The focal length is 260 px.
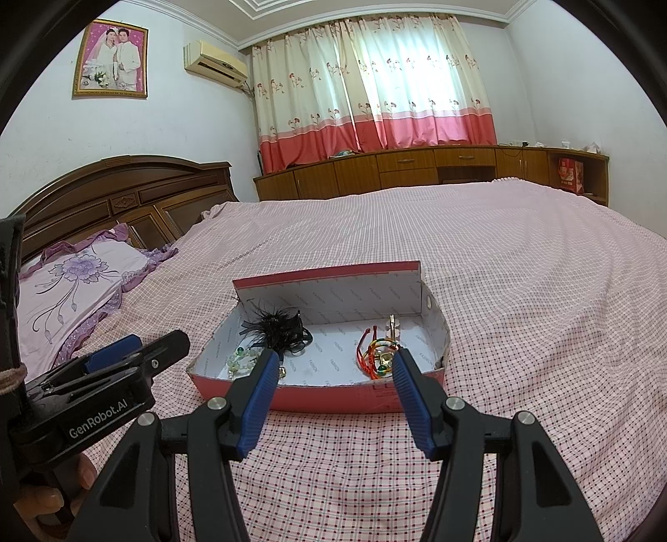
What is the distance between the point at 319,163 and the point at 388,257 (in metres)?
1.840

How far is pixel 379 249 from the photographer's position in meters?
0.539

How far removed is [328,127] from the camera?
202.6 centimetres

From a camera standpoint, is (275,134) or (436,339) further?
(275,134)

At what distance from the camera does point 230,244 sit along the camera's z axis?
0.837 meters

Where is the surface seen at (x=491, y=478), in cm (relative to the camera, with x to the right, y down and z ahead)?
(11.5, 13.9, 12.3)

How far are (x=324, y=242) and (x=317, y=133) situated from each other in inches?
76.21

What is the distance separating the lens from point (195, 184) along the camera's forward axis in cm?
132.4

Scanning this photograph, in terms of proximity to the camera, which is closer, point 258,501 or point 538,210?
point 258,501

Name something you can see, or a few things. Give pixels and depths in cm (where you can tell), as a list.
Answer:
- black feather hair bow (277, 327): 31.6 cm
- gold hair clip (393, 322): 30.8 cm
- open red cardboard box (324, 396): 20.6 cm
- purple pillow (79, 282)
- pink checked bedspread (521, 292): 29.3 cm

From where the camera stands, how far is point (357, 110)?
76.24 inches

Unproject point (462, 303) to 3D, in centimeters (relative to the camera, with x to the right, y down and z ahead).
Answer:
(17.5, 1.9, 32.2)

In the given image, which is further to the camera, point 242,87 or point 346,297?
point 242,87

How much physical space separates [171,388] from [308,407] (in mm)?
202

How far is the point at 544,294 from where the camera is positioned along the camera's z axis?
27.3 centimetres

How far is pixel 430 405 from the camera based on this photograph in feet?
0.242

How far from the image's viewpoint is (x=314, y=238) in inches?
28.19

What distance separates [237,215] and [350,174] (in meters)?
1.263
